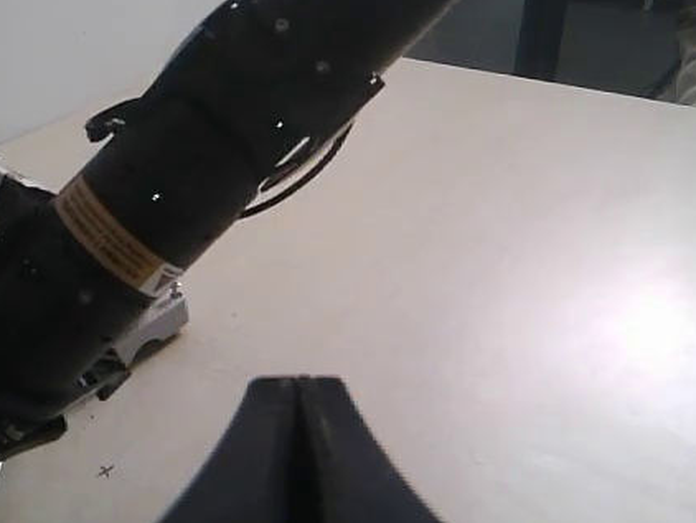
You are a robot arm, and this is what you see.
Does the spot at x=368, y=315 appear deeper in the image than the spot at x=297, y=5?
Yes.
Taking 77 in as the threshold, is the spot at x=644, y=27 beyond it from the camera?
Yes.
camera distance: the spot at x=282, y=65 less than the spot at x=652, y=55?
Yes.
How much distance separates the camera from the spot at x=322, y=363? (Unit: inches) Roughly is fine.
20
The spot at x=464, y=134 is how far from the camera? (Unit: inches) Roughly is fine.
33
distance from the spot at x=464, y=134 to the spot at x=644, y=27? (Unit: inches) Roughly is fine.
133
